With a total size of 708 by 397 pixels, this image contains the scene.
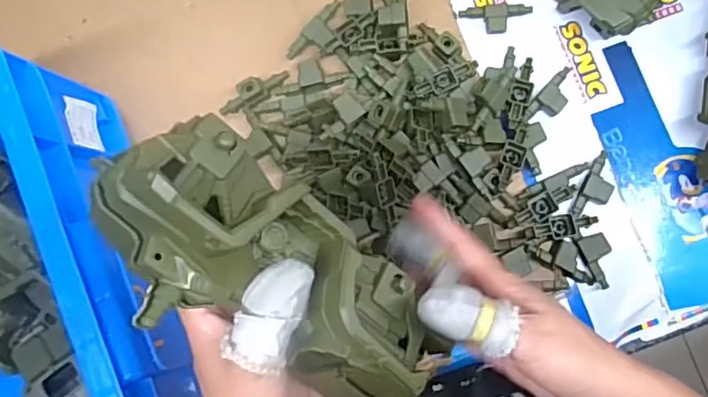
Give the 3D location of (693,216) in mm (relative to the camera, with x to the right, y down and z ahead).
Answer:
(304, 17, 497)

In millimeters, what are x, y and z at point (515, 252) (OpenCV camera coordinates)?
(138, 45, 495)

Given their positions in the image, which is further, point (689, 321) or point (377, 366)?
point (689, 321)

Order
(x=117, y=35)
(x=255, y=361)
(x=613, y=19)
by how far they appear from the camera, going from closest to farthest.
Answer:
(x=255, y=361)
(x=613, y=19)
(x=117, y=35)

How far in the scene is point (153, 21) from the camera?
59.4 centimetres

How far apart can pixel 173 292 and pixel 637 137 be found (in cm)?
42.2

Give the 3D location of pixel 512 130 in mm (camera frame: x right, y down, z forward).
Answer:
(140, -60, 507)

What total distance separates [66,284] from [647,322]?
17.39 inches

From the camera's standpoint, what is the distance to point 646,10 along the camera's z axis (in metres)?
0.473

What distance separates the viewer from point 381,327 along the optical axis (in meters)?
0.303

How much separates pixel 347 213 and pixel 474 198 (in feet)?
0.358

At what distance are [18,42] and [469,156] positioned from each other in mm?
434

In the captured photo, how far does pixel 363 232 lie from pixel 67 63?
31.6 cm

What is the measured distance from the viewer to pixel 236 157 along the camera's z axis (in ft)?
0.925

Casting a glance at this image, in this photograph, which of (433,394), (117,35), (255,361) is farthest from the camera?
(117,35)

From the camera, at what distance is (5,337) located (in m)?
0.519

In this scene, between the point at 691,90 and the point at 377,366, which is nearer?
the point at 377,366

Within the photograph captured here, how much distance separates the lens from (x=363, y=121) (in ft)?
1.707

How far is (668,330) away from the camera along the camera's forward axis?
1.618 ft

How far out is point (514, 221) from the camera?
0.498 metres

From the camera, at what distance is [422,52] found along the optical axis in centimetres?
50.8

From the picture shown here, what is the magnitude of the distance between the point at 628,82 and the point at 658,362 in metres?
0.860
